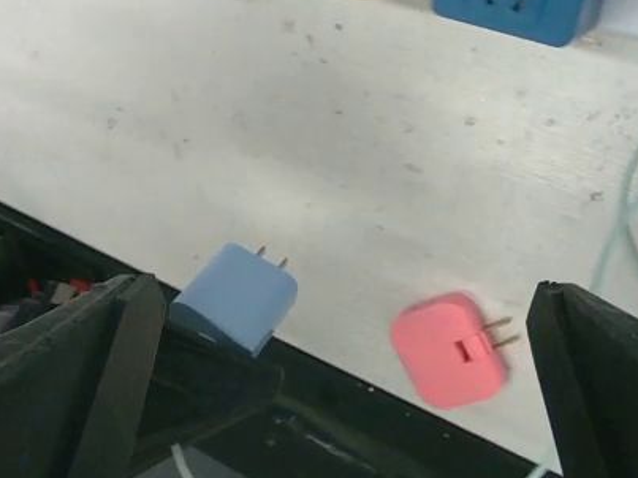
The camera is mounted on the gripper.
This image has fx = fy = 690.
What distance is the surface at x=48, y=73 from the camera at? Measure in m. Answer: 0.52 meters
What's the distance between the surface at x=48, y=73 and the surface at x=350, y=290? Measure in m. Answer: 0.28 meters
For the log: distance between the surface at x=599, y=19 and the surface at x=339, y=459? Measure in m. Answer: 0.35 meters
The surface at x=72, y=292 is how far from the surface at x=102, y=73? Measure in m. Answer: 0.19 meters
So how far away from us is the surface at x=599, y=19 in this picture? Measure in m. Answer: 0.29 meters
